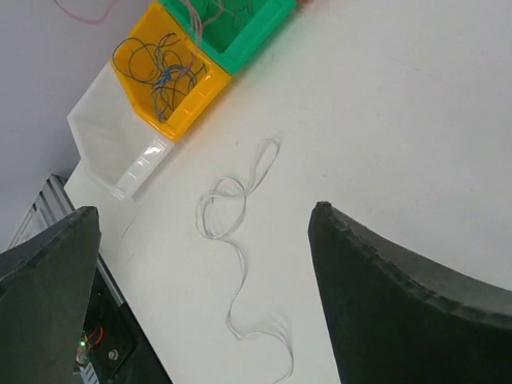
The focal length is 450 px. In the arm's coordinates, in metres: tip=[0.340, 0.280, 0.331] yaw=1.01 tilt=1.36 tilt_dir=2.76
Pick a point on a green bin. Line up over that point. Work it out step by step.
Green bin: at (266, 20)
Spot straight below the gripper: (451, 294)
Error right in the picture: about -0.130 m
Error up in the picture: about 0.329 m
Picture right, in the arm's axes = (cos(yaw), sin(yaw)) = (cos(1.01), sin(1.01)) = (0.532, 0.847)
Picture up, in the arm's axes = (-sin(yaw), cos(yaw)) = (-0.847, 0.532)
Move = error right * picture right + error up * picture up = -0.130 * (0.532, 0.847) + 0.329 * (-0.847, 0.532) = (-0.348, 0.065) m
Goal = tip + move = (0.340, 0.280) + (-0.348, 0.065) = (-0.008, 0.345) m
Length of the move = sqrt((-0.348)^2 + 0.065^2) = 0.354 m
Lined up before the move (within 0.02 m)? 0.354 >= 0.02, so no
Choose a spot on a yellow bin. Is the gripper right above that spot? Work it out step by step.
Yellow bin: at (205, 98)
Spot straight below the gripper: (451, 294)
Error right in the picture: about -0.233 m
Error up in the picture: about 0.260 m
Picture right, in the arm's axes = (cos(yaw), sin(yaw)) = (cos(1.01), sin(1.01)) = (0.532, 0.847)
Picture up, in the arm's axes = (-sin(yaw), cos(yaw)) = (-0.847, 0.532)
Move = error right * picture right + error up * picture up = -0.233 * (0.532, 0.847) + 0.260 * (-0.847, 0.532) = (-0.344, -0.059) m
Goal = tip + move = (0.340, 0.280) + (-0.344, -0.059) = (-0.004, 0.221) m
Length of the move = sqrt((-0.344)^2 + (-0.059)^2) = 0.349 m
Lined up (within 0.02 m)? 0.349 >= 0.02, so no
